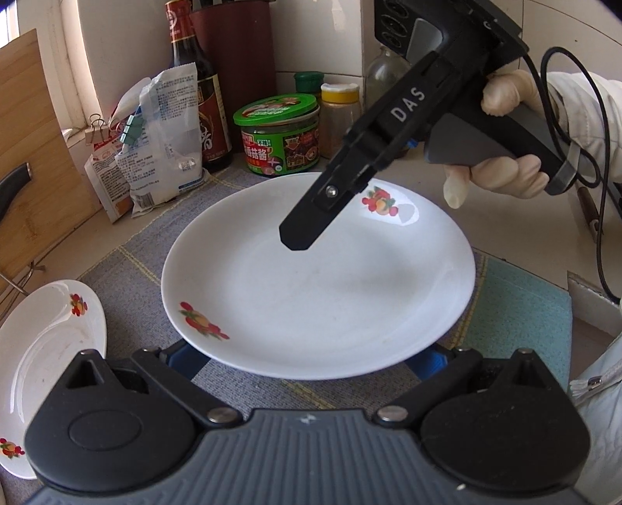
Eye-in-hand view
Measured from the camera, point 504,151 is 6 inches away.
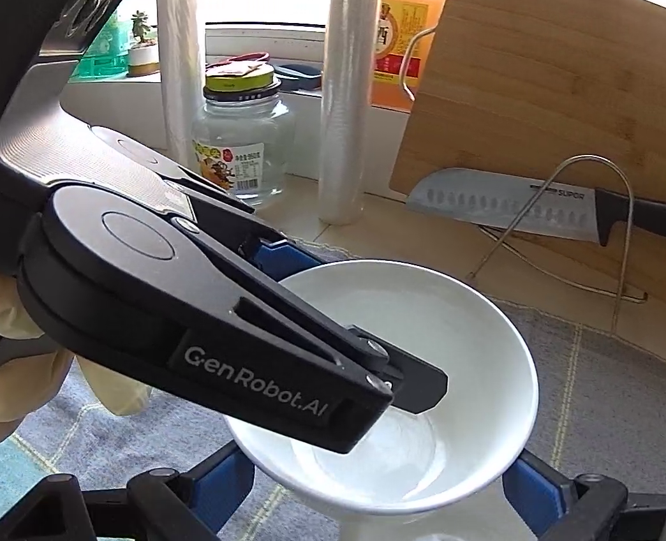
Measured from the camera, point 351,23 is 15 inches away.
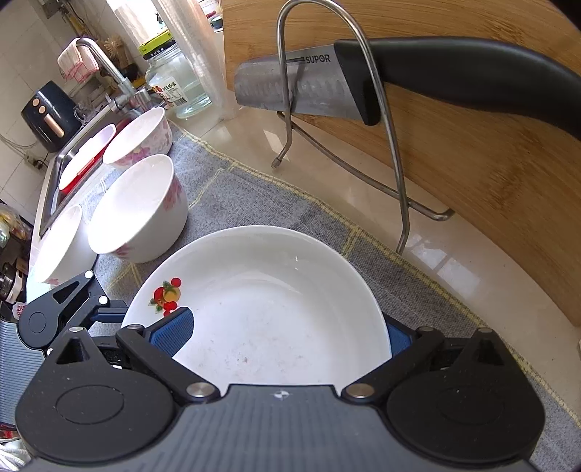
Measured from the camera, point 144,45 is 11 inches away.
